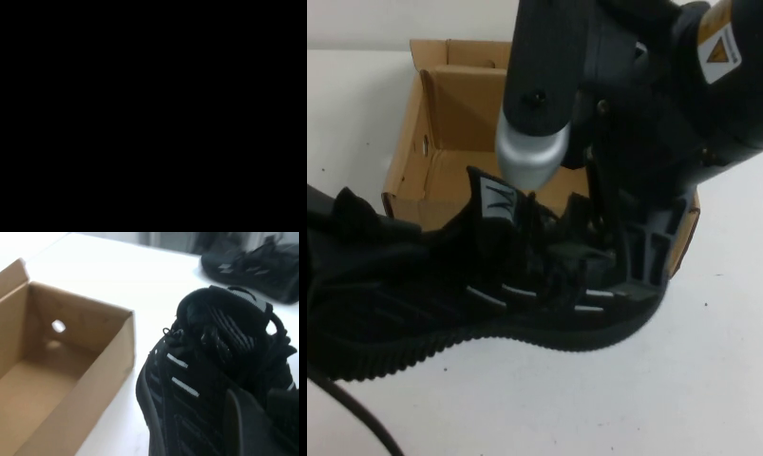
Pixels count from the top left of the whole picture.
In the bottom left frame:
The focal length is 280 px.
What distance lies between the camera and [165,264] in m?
0.74

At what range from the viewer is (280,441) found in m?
0.07

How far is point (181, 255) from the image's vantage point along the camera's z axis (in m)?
0.77

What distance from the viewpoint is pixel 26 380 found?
49.9 cm

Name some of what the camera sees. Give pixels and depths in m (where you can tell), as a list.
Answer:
- shoe [205, 372]
- open box [70, 372]: 0.508 m

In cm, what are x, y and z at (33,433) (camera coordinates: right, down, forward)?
(-12.2, 9.2, 30.5)

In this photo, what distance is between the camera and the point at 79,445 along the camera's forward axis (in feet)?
1.34

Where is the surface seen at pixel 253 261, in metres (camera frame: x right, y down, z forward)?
(0.239, -0.196, 0.642)

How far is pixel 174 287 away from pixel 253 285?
0.590ft

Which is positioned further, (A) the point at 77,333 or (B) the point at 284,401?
(A) the point at 77,333

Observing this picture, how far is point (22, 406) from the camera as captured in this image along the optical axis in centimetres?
46.3

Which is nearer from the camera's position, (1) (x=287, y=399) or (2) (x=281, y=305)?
(1) (x=287, y=399)

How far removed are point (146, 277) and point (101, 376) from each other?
38.2 cm

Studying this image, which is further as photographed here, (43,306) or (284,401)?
(43,306)

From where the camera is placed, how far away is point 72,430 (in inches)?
14.52

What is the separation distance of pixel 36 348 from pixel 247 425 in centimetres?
53.0

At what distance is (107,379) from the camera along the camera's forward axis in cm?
41.7

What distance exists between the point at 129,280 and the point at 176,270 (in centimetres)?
12.6
